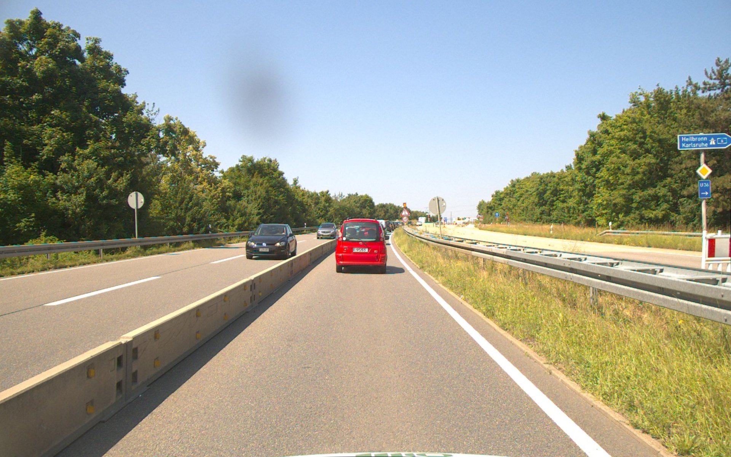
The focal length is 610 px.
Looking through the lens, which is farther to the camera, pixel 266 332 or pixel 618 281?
pixel 266 332

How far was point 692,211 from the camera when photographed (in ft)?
143

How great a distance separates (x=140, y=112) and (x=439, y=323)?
35.0 metres

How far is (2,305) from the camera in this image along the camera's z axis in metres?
11.1

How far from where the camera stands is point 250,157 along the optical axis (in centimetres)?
7320

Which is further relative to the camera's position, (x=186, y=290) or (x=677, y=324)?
(x=186, y=290)

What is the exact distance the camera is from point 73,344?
305 inches

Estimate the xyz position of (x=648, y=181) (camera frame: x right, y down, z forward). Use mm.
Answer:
(20862, -3110, 46269)

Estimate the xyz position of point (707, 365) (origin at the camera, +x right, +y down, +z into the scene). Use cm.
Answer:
(270, 108, 494)

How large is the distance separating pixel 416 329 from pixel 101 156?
1082 inches

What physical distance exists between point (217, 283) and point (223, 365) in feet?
30.3

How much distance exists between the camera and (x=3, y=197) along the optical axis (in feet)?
88.5

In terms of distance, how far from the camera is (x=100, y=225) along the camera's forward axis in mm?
31925

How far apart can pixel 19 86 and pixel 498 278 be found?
28.6 m

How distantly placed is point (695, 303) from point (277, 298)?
8519 mm

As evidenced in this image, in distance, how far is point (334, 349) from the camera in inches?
299

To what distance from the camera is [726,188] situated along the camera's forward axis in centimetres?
4298

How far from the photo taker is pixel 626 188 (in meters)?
46.3

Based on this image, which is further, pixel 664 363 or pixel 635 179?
pixel 635 179

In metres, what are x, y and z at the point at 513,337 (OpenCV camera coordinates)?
(1.91, 1.45, 8.28)

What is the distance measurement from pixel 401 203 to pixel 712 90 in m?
36.4

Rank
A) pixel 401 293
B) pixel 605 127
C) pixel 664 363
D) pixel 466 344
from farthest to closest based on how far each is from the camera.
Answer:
pixel 605 127 → pixel 401 293 → pixel 466 344 → pixel 664 363

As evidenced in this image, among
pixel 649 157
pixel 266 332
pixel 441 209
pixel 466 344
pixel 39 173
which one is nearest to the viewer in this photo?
pixel 466 344
